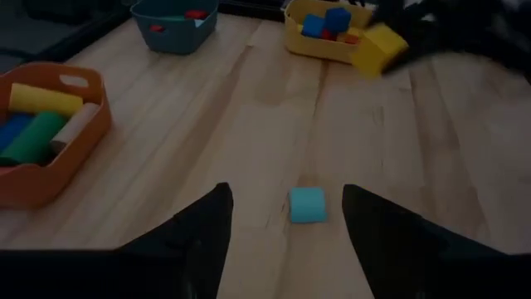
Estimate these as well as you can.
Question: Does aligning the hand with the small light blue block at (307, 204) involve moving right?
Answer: Yes.

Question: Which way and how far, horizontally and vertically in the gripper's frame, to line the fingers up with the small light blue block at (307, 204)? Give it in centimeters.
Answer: Right 2.5cm, down 7.2cm.

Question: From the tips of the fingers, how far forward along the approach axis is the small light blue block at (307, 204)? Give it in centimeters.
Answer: ~11.5cm.

